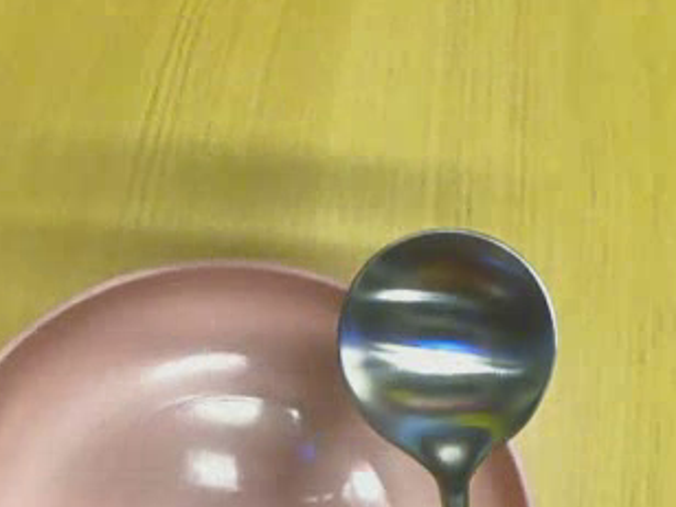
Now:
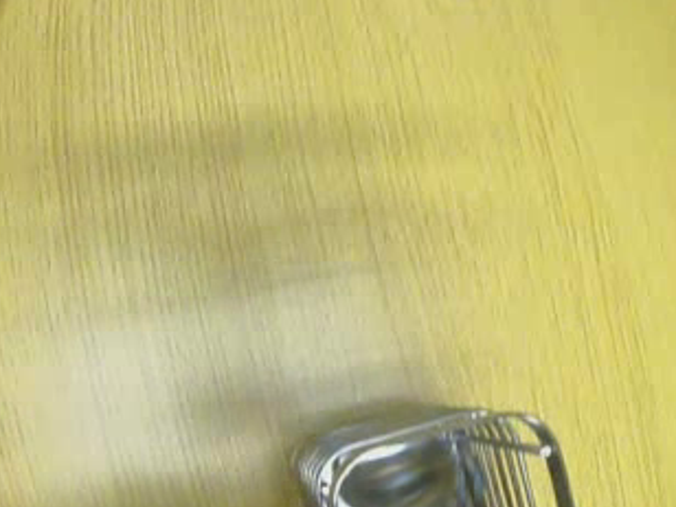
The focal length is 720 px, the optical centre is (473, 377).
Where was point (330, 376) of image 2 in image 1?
out of view
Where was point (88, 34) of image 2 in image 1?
out of view
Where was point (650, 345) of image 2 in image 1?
out of view
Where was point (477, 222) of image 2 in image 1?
out of view
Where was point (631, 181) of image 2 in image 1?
out of view
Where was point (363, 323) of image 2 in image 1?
out of view
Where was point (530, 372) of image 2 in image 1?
out of view
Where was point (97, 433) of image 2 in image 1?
out of view
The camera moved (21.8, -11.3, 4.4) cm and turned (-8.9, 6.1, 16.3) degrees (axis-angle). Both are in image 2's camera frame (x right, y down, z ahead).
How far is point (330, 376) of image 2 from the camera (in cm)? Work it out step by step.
Match in image 1: out of view, so can't triangulate
Depth by eye ≈ 30.0 cm
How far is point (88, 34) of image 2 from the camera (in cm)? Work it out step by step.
Match in image 1: out of view, so can't triangulate
Depth by eye ≈ 26.2 cm
